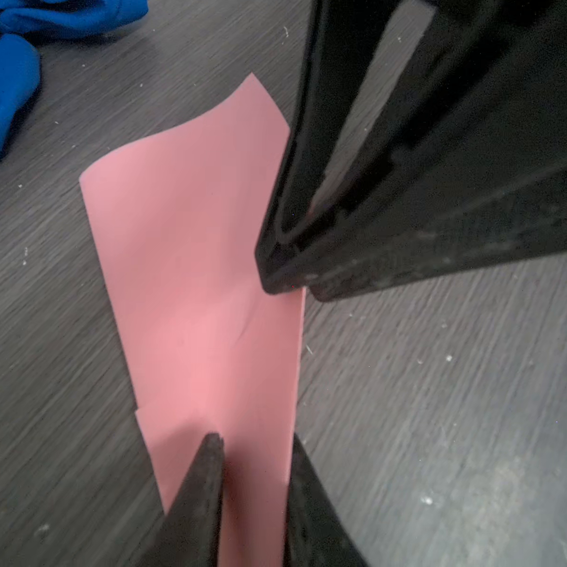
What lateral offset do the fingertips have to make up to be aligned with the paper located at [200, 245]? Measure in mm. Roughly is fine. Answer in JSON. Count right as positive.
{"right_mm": -19}
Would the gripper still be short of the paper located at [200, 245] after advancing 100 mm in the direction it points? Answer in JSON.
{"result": false}
